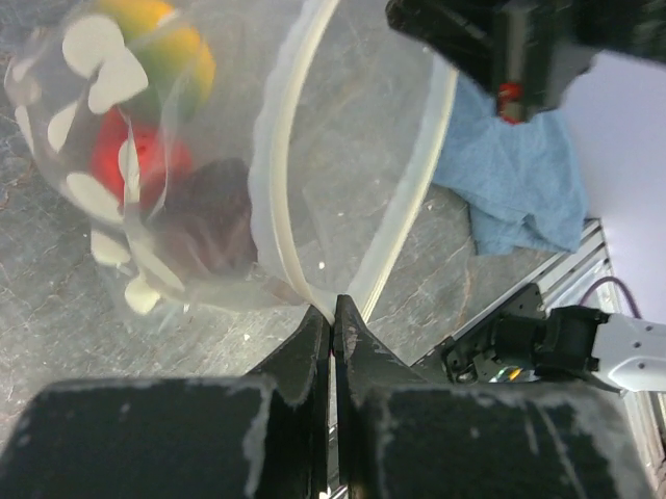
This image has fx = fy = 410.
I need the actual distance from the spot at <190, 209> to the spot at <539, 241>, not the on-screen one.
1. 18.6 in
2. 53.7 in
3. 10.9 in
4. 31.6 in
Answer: 1. 18.6 in
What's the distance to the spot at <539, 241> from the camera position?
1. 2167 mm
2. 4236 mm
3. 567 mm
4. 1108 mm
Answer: 3. 567 mm
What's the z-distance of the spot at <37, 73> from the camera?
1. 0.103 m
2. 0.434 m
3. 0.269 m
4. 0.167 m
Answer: 3. 0.269 m
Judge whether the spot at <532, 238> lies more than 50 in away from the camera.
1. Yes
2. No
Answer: 2. No
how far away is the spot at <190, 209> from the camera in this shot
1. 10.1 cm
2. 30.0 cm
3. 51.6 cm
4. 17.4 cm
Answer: 2. 30.0 cm
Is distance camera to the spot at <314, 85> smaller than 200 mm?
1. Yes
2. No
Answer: 2. No
